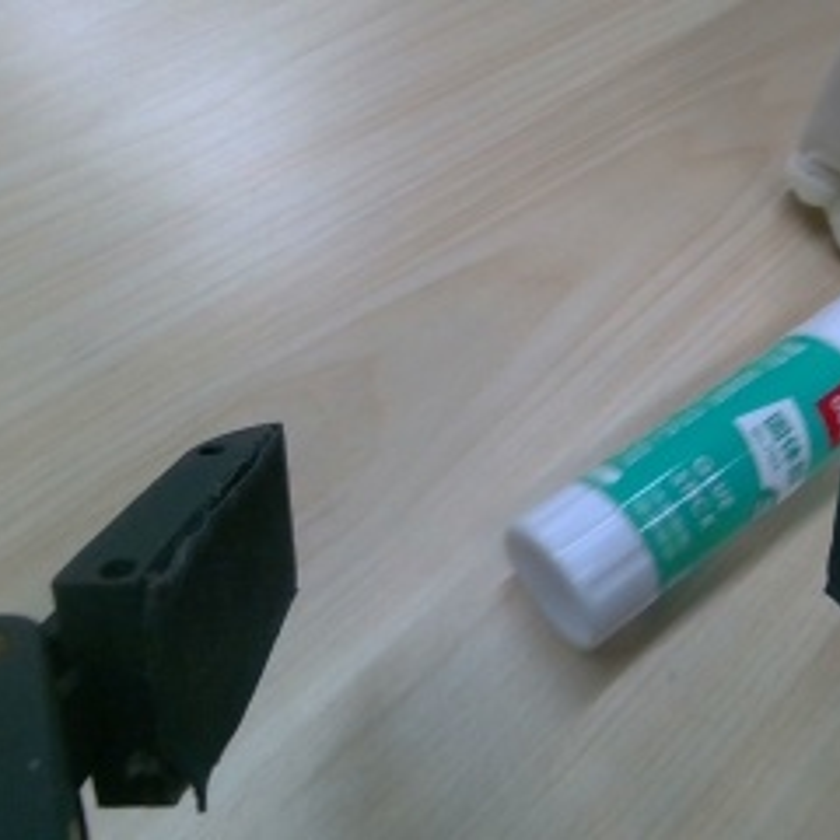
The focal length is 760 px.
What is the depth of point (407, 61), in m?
0.247
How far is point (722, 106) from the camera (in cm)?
23.5
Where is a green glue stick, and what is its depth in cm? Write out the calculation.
Position in the image: (631, 526)
Edges: (697, 403), (775, 507)
Apparent size = sqrt((775 - 697)**2 + (507 - 403)**2) = 130 px
Actual size ~ 2.3 cm
Distance = focal length * actual size / apparent size = 760 * 2.3 / 130 = 13.4 cm
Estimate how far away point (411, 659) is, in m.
0.140
